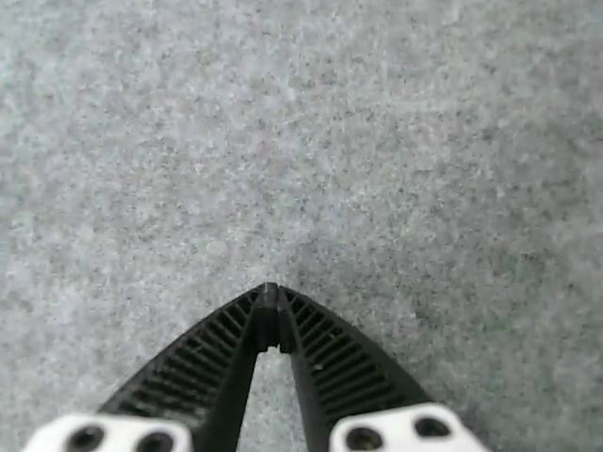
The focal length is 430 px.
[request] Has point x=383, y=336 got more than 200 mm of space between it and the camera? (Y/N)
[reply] N
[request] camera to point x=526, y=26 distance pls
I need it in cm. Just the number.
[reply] 12.6
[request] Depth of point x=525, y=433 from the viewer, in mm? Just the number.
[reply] 117
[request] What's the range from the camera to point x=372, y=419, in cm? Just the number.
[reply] 7.4
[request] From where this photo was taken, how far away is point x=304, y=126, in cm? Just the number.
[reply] 13.4
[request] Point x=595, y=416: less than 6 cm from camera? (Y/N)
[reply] N
